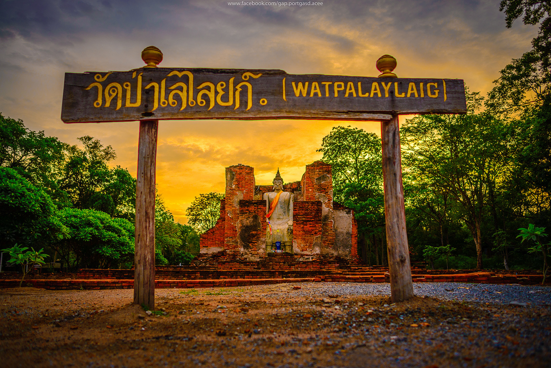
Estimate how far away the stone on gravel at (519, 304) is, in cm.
409.8
